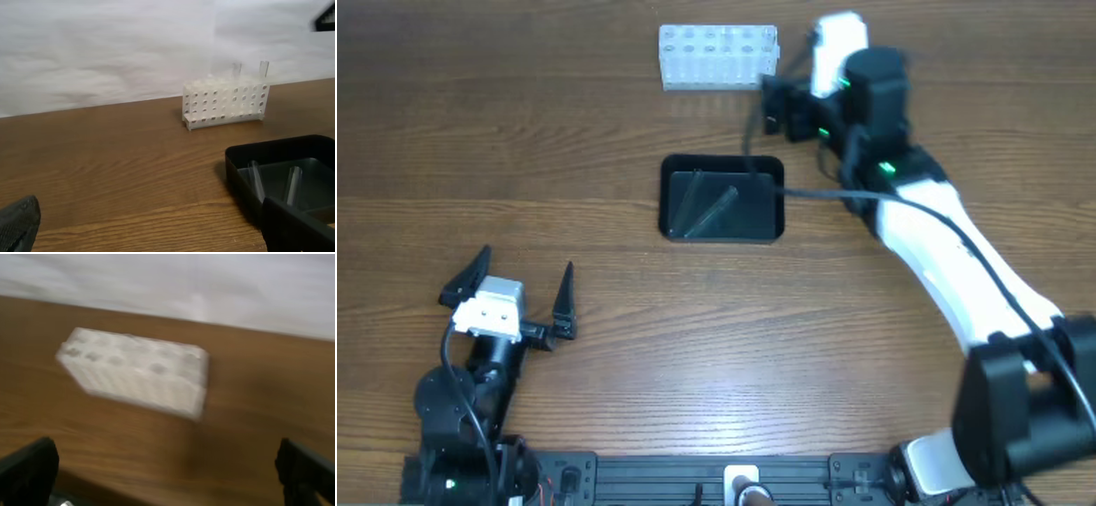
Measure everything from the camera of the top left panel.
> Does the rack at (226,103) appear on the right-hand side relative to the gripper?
yep
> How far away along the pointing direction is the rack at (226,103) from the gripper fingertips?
about 38.4 centimeters
